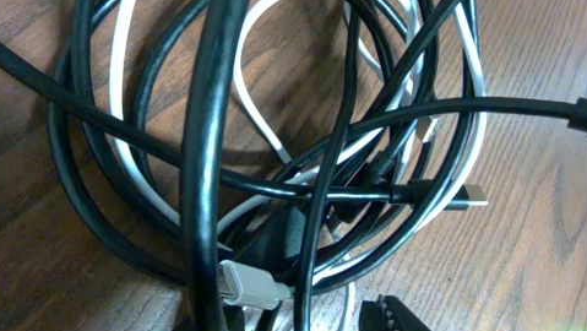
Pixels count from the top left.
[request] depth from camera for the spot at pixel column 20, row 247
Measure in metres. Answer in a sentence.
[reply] The z-distance from the camera to the spot at pixel column 20, row 247 is 0.100 m.
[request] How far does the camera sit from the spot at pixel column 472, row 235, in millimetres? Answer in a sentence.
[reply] Relative to the camera, the spot at pixel column 472, row 235 sits at a depth of 197 mm.
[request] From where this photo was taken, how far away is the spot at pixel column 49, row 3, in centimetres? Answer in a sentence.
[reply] In this image, the depth of the spot at pixel column 49, row 3 is roughly 11.0 cm.
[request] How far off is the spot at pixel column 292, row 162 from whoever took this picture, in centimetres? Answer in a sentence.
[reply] The spot at pixel column 292, row 162 appears at a camera distance of 13.6 cm.
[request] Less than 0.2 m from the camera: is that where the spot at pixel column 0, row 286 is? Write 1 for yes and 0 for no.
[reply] 1
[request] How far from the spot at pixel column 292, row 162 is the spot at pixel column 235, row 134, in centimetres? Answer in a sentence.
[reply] The real-world distance between the spot at pixel column 235, row 134 and the spot at pixel column 292, row 162 is approximately 2.1 cm.
